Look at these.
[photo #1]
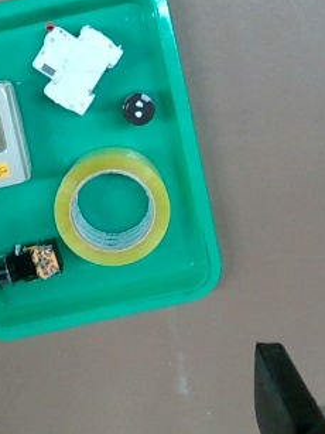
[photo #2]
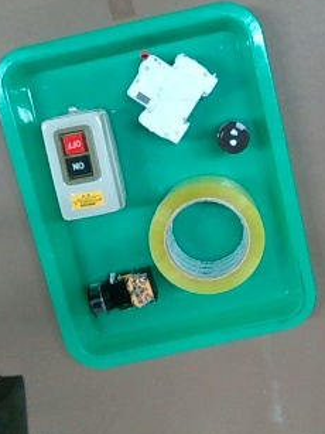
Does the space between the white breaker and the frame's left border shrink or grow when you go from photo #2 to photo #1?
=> Shrink.
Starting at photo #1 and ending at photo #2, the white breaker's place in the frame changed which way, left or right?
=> Right.
